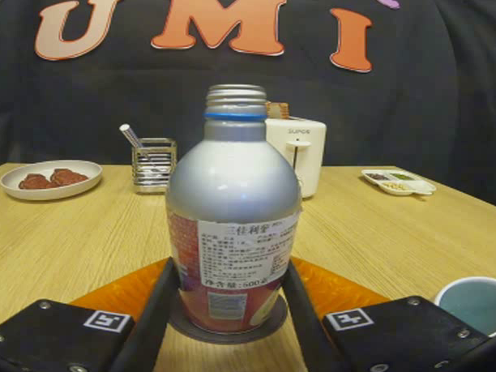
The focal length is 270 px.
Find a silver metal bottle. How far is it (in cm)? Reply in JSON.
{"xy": [234, 186], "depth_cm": 9.8}
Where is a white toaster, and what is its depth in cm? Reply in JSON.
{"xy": [302, 137], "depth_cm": 40.4}
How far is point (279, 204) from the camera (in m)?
0.101
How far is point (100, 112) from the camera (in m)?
0.675
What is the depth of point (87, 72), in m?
0.629
